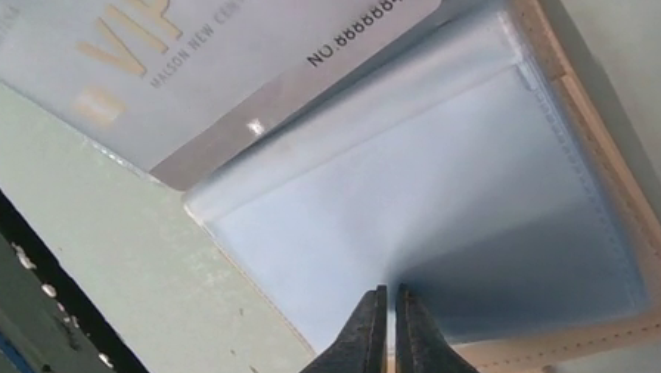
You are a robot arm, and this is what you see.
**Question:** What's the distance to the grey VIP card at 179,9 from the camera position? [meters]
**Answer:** 0.113

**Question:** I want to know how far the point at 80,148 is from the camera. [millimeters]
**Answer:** 192

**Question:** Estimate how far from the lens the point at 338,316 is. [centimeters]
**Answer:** 15.9

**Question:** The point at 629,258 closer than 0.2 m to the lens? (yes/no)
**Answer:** Yes

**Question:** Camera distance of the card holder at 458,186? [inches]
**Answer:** 4.8

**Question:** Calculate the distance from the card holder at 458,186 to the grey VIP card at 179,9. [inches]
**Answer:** 2.3

